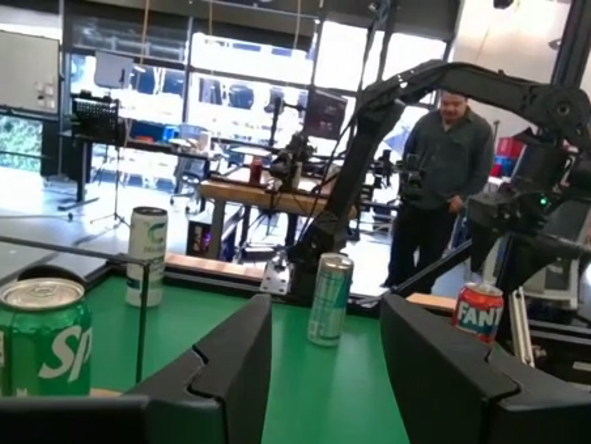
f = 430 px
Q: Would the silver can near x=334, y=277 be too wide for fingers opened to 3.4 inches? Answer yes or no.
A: No
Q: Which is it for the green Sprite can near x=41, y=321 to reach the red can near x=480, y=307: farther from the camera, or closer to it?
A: farther
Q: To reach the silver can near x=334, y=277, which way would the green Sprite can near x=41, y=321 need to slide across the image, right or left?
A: right
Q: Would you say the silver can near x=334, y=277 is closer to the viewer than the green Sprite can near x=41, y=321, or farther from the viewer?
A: farther
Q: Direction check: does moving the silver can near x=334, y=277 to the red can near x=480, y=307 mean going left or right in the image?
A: right
